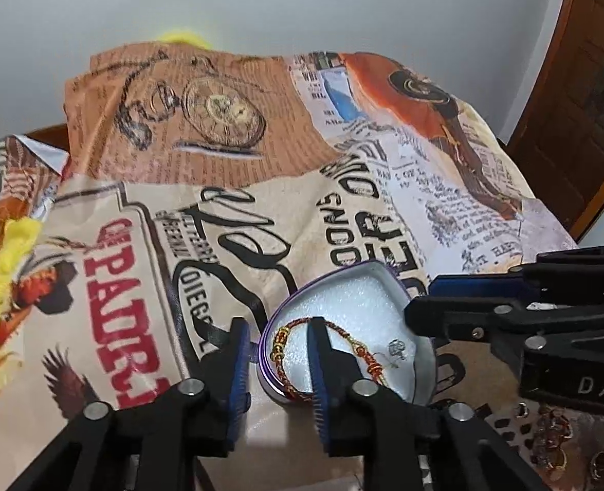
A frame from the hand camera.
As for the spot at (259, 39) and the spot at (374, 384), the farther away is the spot at (259, 39).
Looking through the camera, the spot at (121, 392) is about 0.139 m away.
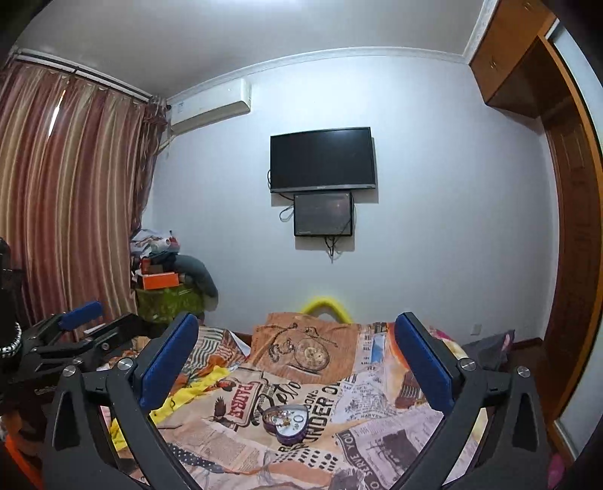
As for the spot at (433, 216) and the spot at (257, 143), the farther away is the spot at (257, 143).
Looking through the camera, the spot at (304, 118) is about 1.576 m away.
